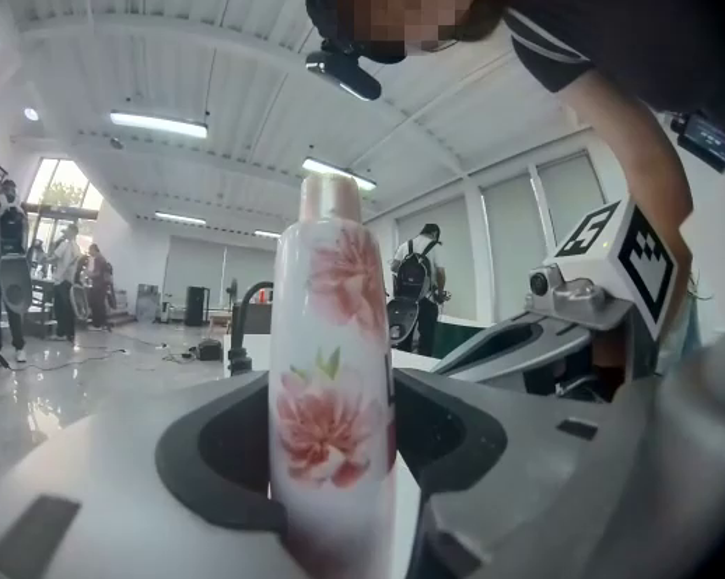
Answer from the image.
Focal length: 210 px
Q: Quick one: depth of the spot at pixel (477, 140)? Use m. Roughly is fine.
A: Close to 2.39 metres.
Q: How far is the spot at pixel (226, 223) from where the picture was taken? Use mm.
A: Looks like 4389 millimetres.
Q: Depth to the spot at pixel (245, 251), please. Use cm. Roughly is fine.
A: 476 centimetres from the camera.
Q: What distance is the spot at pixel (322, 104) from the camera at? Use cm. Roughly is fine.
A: It's about 181 centimetres away.
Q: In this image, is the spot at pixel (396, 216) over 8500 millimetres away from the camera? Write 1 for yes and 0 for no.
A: 0
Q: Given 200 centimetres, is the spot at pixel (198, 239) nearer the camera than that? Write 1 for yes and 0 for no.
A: 0
